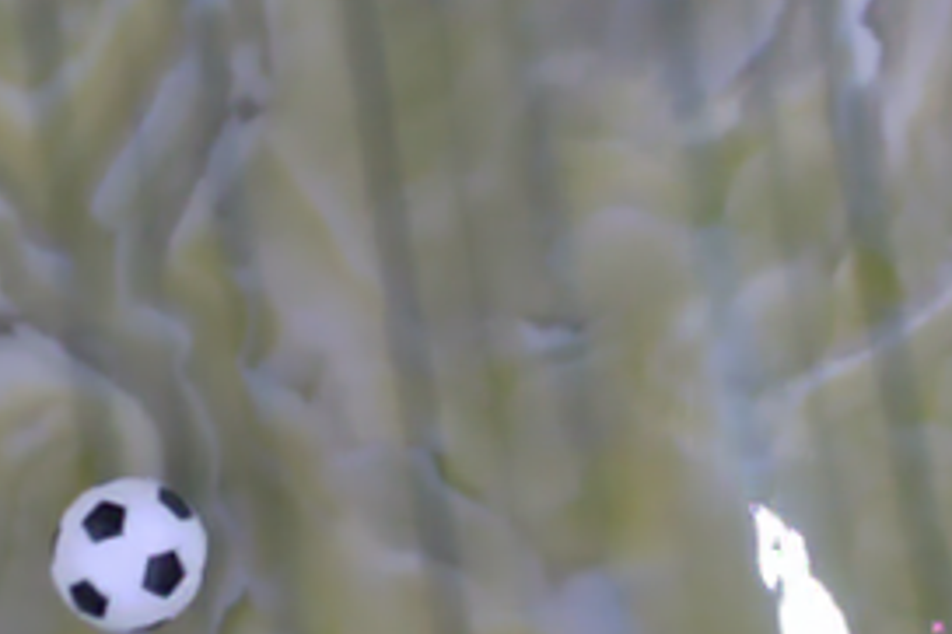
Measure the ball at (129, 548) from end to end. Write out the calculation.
True size ≈ 3.4 cm
Endpoints: (129, 478), (129, 632)
Apparent size = 632 - 478 = 154 px
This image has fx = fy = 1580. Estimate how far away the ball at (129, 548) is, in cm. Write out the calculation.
Depth = focal length × true size / apparent size = 1580 × 3.4 / 154 = 34.9 cm
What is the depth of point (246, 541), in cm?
38.6
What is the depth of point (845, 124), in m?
0.405
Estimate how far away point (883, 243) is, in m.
0.402
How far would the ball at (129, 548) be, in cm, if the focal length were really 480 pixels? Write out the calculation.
Depth = focal length × true size / apparent size = 480 × 3.4 / 154 = 10.6 cm
